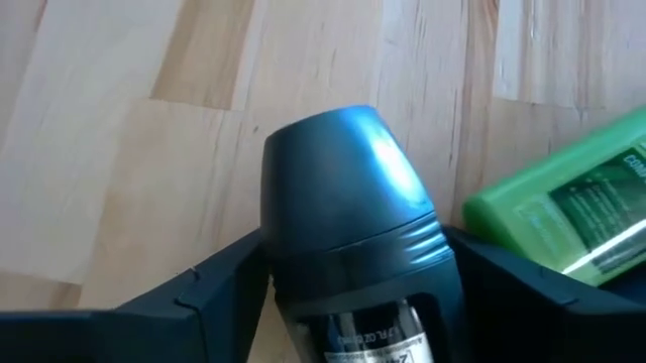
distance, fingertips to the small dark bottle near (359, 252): 4.2 cm
